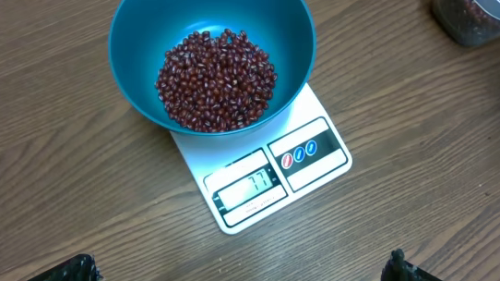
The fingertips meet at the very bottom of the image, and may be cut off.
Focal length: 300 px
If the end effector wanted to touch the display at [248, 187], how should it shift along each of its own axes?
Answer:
right: 0.5 cm, down: 7.8 cm, forward: 18.8 cm
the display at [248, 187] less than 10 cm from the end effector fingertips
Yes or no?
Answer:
no
